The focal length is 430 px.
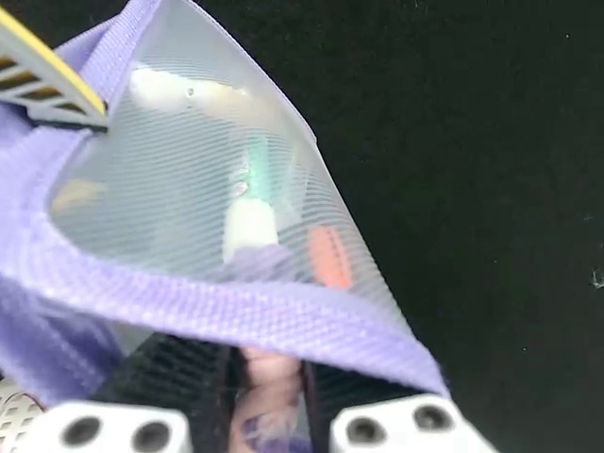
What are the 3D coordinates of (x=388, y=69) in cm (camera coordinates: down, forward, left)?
(-10.1, 28.2, -6.0)

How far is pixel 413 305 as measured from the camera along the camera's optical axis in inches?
11.95

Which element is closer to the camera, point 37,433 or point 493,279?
point 37,433

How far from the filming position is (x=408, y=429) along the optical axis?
2.92 inches

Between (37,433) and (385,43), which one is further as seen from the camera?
(385,43)

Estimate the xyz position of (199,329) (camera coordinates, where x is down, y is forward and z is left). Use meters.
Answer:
(0.020, 0.079, 0.018)

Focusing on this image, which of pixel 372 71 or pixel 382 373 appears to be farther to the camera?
pixel 372 71

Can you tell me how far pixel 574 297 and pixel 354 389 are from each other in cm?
32.1

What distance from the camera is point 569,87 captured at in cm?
31.5

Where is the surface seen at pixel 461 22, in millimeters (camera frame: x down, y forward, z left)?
(-135, 289, -110)

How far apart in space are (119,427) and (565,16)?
0.373 m

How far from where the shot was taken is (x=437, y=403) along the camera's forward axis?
0.081 m

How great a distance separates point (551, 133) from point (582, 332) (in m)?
0.161

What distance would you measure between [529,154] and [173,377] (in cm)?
30.7

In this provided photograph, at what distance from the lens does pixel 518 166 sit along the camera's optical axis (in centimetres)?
31.2

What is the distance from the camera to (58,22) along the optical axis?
0.768ft

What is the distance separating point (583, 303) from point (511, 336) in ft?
0.226

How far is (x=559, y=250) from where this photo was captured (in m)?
0.328

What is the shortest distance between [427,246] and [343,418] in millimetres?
240

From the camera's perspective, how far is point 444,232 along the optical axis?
30.4cm

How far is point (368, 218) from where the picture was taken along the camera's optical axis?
289 millimetres
